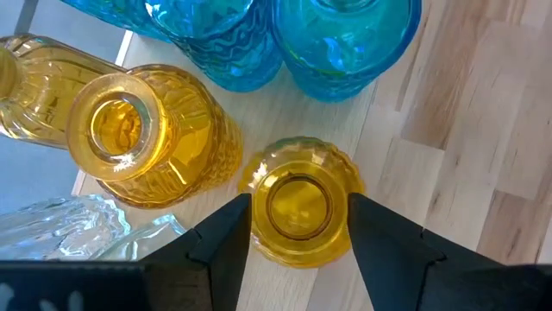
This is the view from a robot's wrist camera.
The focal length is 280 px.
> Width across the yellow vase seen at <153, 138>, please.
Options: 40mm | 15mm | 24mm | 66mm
66mm
